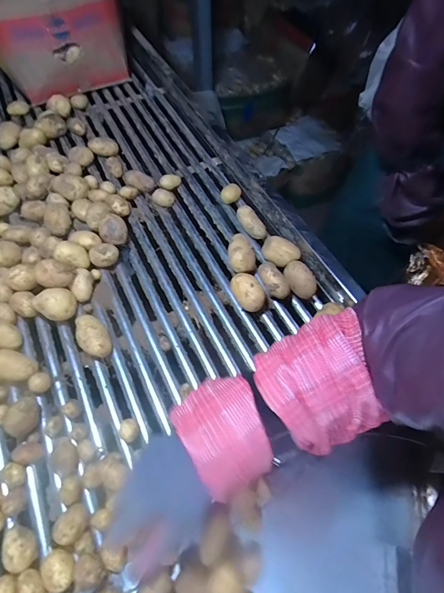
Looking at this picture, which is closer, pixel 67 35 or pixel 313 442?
pixel 313 442

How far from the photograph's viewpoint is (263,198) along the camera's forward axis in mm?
655

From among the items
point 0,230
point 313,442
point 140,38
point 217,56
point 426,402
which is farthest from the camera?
point 217,56

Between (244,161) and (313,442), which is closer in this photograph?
(313,442)

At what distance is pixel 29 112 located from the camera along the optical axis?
2.729 feet

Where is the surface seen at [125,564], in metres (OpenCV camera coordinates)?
(-0.110, 0.305, 0.382)

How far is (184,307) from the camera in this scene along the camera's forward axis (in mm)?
581

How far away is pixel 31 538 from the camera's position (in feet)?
1.299

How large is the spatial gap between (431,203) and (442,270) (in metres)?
0.182

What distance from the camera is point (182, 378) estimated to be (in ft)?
1.666

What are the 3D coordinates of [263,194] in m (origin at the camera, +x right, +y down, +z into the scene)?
(0.080, -0.199, 0.651)

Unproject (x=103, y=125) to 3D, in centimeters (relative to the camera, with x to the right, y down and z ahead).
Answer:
(-29.3, -42.3, 82.9)

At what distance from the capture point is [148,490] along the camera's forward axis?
0.419 m

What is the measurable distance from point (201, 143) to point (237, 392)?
637 millimetres

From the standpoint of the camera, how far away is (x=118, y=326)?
559 mm

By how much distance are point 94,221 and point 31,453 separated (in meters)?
0.393

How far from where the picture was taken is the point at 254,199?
685mm

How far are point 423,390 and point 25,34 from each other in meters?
1.000

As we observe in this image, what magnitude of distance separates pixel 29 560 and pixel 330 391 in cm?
39.2

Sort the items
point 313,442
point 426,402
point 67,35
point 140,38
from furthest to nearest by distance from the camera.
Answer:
point 140,38 → point 67,35 → point 313,442 → point 426,402

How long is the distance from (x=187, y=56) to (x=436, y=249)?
4.806 ft

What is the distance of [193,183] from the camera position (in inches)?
28.64

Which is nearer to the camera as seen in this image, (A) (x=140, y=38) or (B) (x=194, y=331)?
(B) (x=194, y=331)
